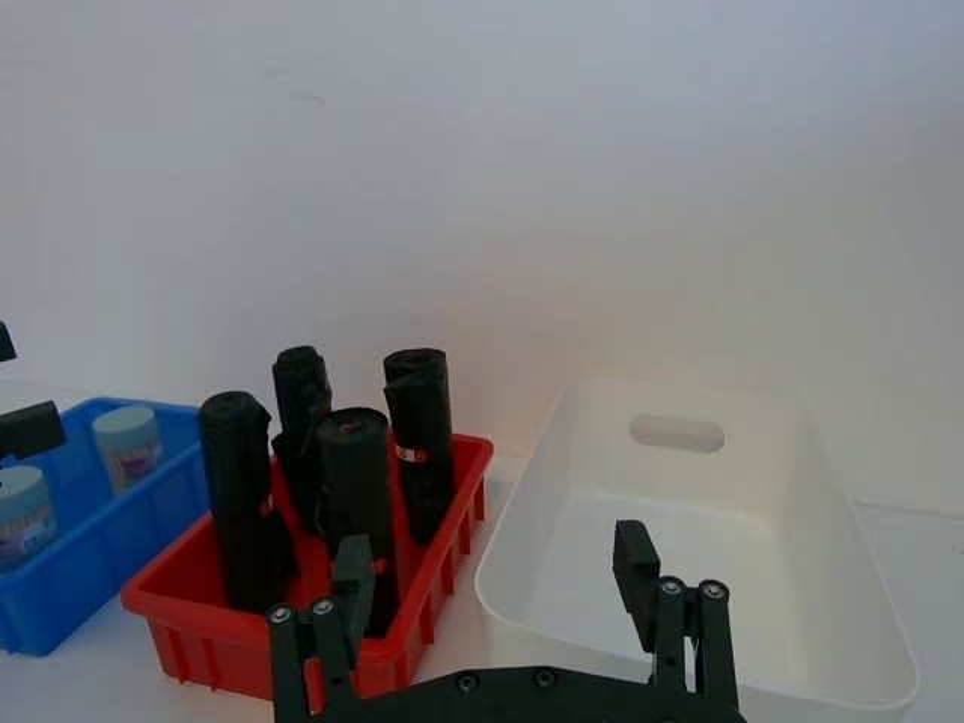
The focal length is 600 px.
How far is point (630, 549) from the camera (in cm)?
16.0
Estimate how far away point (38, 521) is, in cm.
45.5
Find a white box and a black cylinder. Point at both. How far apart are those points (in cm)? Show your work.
White box: at (741, 503), depth: about 50.4 cm
Black cylinder: at (256, 550), depth: about 39.5 cm
Gap across the image: about 37.3 cm
Depth gap = 50.4 - 39.5 = 10.9 cm
Distance = sqrt(gap across the image^2 + depth gap^2) = sqrt(37.3^2 + 10.9^2) = 38.9 cm
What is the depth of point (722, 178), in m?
0.474
